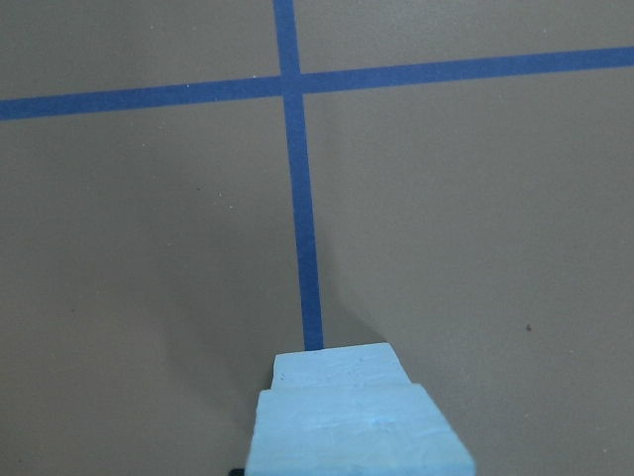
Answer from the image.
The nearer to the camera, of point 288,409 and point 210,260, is point 288,409.
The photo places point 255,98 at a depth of 23.2cm.
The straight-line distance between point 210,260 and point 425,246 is 11.1cm.
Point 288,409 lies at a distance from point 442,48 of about 18.7cm.
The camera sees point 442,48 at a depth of 23.3cm.
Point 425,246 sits 23.9cm from the camera.
